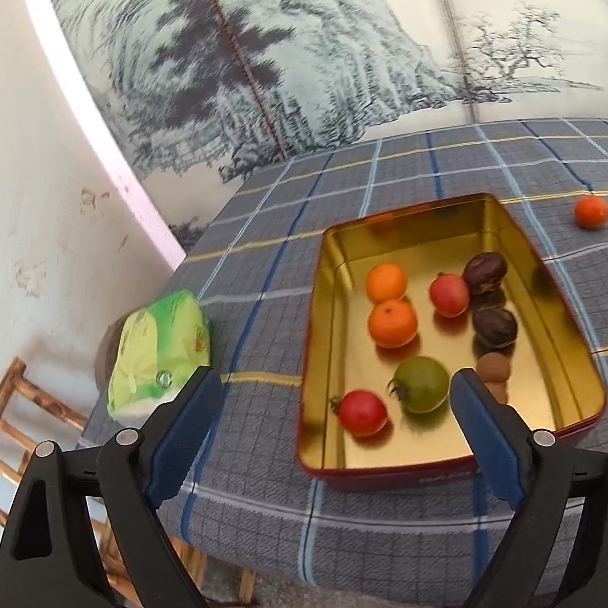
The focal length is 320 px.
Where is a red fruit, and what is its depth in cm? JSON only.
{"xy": [448, 291], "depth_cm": 24.1}
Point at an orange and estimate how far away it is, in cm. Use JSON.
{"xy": [392, 320], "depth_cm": 23.6}
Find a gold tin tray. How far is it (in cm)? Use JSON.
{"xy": [556, 388], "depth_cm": 17.4}
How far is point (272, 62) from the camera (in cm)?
62.3
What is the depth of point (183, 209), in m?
0.932
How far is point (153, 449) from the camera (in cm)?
6.2
